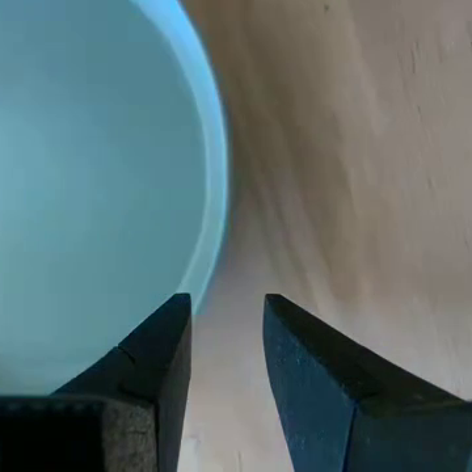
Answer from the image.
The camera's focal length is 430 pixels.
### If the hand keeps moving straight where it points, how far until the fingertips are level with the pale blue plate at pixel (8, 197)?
0.074 m.

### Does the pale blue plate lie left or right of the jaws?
Left.

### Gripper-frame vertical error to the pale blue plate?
Up by 0.012 m.

